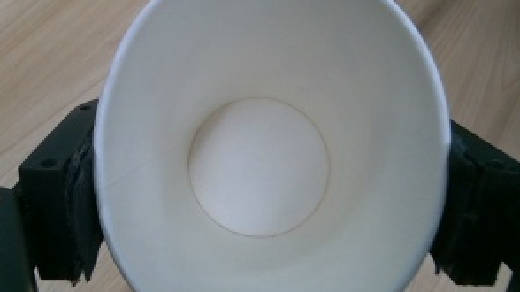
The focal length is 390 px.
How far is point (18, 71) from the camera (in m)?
0.215
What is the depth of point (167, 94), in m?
0.100
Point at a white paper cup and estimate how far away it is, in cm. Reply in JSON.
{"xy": [271, 135], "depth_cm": 13.3}
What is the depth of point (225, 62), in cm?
11.2
